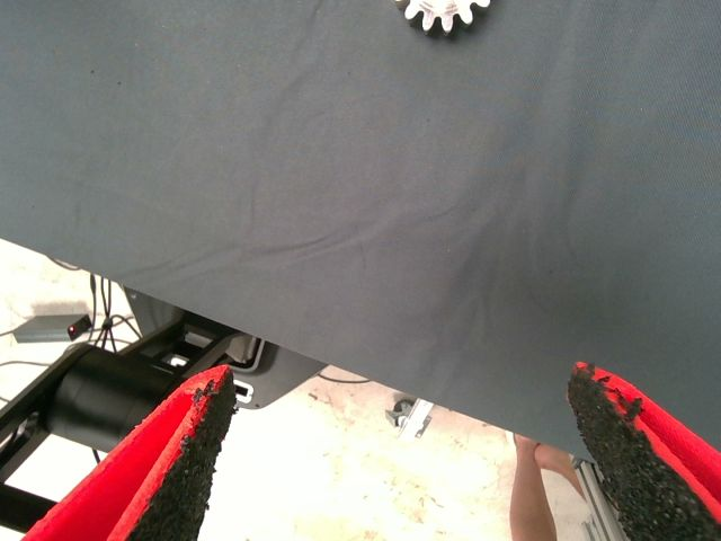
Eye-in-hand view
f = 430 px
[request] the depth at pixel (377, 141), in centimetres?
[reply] 25.8 centimetres
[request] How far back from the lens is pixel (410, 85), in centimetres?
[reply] 24.3 centimetres
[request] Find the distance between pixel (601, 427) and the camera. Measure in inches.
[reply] 3.4 inches
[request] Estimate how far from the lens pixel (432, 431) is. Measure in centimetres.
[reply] 144.4 centimetres
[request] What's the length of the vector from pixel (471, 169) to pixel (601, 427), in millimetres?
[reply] 196 millimetres
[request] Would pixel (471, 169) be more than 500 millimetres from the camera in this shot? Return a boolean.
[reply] false
